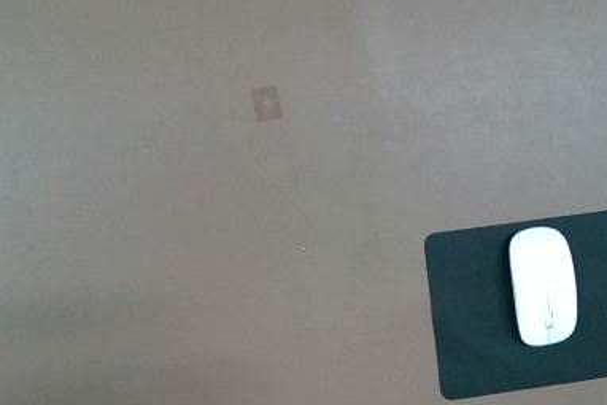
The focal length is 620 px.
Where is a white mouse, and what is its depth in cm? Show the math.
Location: (542, 267)
Endpoints: (537, 227), (551, 343)
Apparent span = √((551 − 537)² + (343 − 227)²) = 117 px
True span ≈ 11.3 cm
Depth = focal length × true span / apparent span = 620 × 11.3 / 117 = 59.9 cm
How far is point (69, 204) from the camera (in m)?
0.56
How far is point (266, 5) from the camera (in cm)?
55.0
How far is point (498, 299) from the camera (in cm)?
58.9
